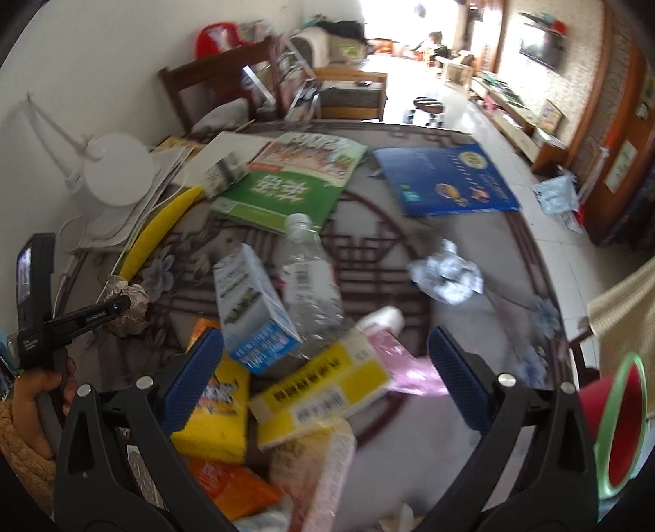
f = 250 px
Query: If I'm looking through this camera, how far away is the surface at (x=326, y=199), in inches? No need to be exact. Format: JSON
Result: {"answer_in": 15}
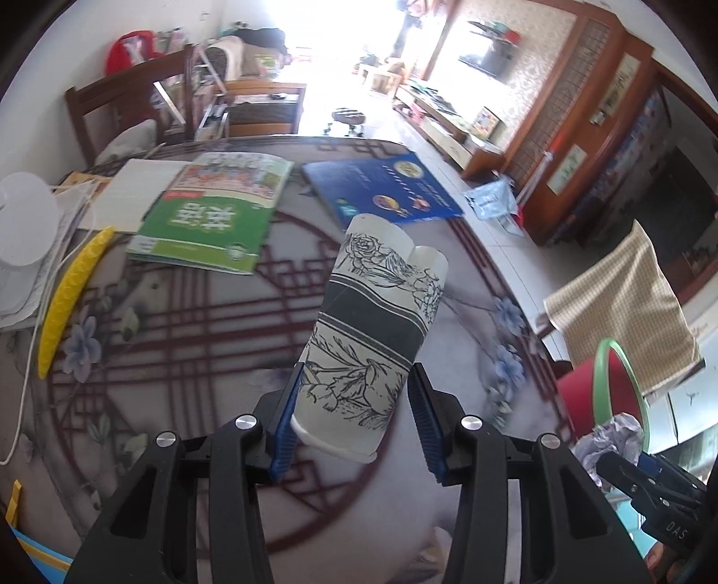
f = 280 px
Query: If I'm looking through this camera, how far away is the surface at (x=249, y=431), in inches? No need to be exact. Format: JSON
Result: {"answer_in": 3}
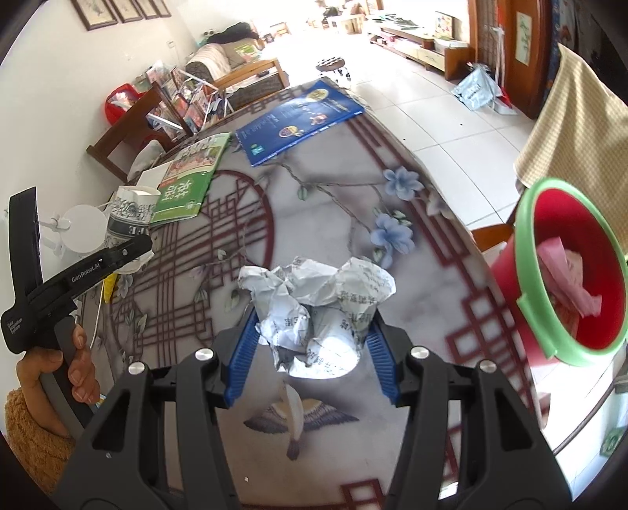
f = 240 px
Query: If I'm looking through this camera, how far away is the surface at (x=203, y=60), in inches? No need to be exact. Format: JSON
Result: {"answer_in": 56}
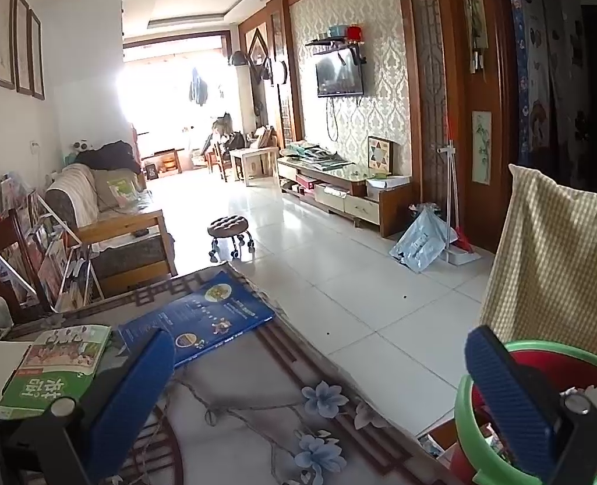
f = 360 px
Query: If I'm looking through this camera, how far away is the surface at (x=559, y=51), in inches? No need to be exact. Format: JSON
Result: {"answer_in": 82}
